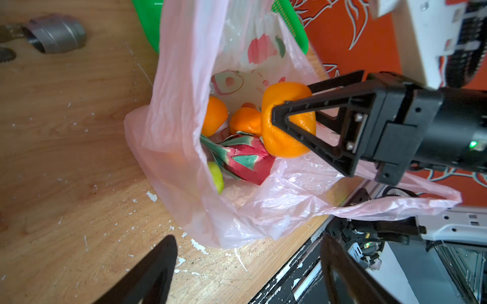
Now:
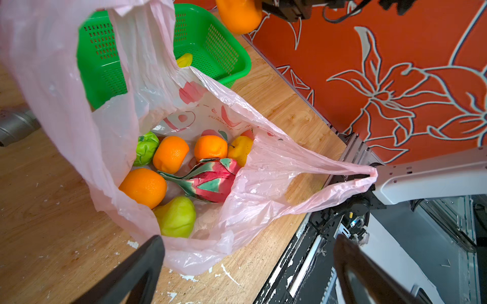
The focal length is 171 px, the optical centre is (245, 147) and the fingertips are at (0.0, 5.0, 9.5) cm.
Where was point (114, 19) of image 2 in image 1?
out of view
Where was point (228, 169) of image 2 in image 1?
[266, 149]
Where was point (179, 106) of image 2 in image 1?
[242, 62]
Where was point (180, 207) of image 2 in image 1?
[212, 172]
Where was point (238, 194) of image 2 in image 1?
[279, 177]
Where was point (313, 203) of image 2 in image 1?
[364, 211]
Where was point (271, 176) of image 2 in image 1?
[317, 169]
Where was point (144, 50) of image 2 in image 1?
out of view
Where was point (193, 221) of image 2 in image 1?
[221, 191]
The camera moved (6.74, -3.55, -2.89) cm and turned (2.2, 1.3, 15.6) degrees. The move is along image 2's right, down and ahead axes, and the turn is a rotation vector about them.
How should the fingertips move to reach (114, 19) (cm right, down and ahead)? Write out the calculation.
In image 1: out of view, so can't triangulate
Depth by eye: about 12.2 cm
Right of the camera: about -9.5 cm
Down from the camera: about -8.6 cm
From the fingertips = (right, down, depth) - fingertips = (-9.5, -8.6, 12.2) - (0.0, 5.0, 9.5) = (-9.5, -13.6, 2.7) cm
Would the fingertips close on that exact spot? no
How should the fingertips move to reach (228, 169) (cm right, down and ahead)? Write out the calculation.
In image 1: (266, 149)
Lens distortion: small
Without the rotation = (266, 149) rotated by (-2.2, -1.3, -15.6) degrees = (263, 150)
Parallax in x = 263 - 228 = 35 px
Pixels from centre = 263 - 245 = 18 px
Depth = (focal length * move right - pixels from centre * move ahead) / parallax = (171 * 6.74 - 18 * (-2.89)) / 35 = (1152.54 - (-52.02)) / 35 = 1204.56 / 35 = 34.4 cm
Right of the camera: about -3.4 cm
Down from the camera: about 4.2 cm
From the fingertips = (right, down, depth) - fingertips = (-3.4, 4.2, 34.4) - (0.0, 5.0, 9.5) = (-3.4, -0.8, 24.9) cm
Would the fingertips close on that exact spot? no
